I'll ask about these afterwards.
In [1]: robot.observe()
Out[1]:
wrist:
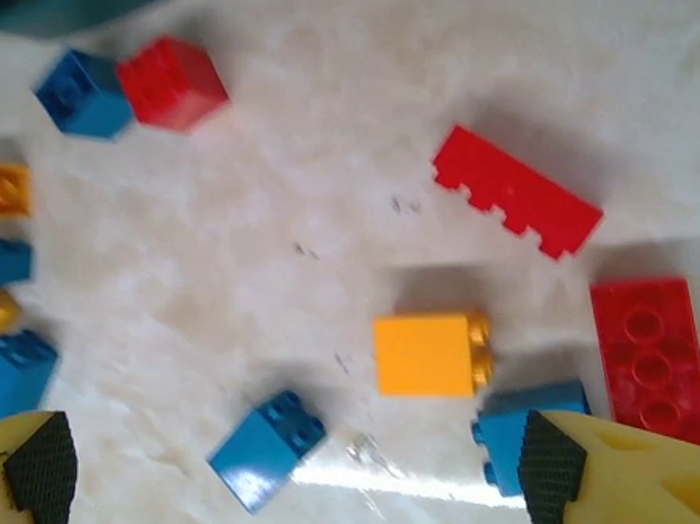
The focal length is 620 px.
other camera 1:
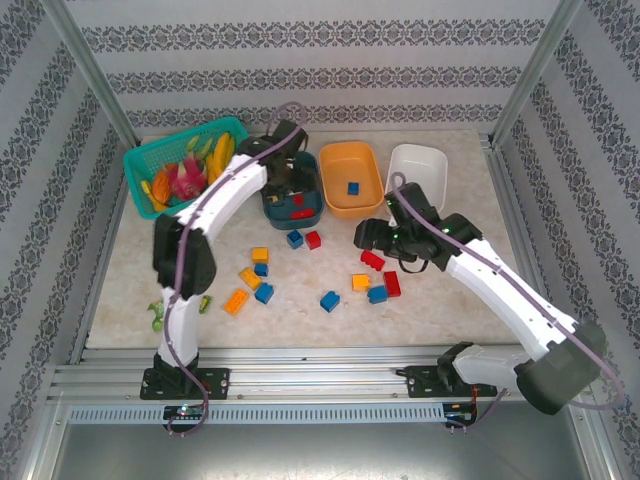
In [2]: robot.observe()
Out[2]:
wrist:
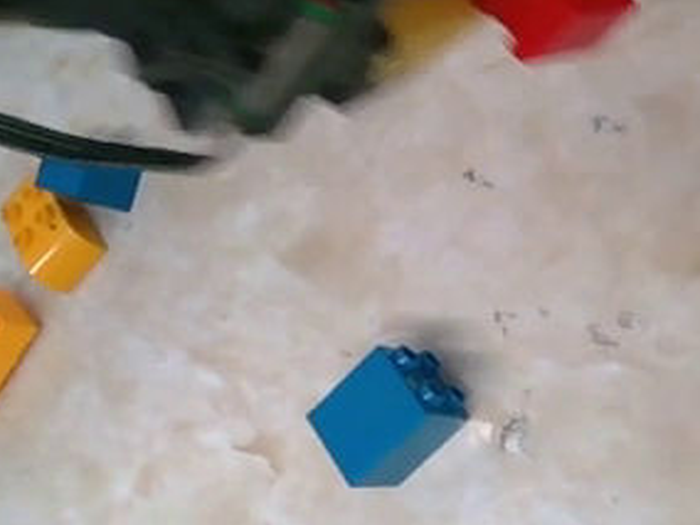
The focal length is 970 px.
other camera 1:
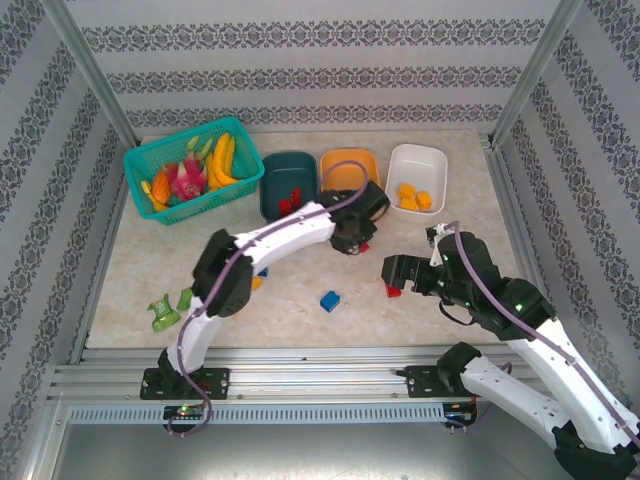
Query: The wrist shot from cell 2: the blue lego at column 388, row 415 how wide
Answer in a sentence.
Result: The blue lego at column 388, row 415 is approximately 5.0 cm in width.
